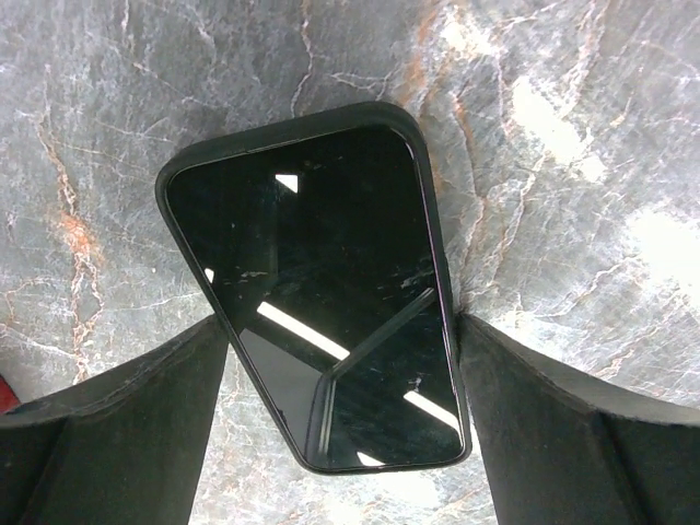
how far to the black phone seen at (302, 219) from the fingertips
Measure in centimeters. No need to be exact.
5
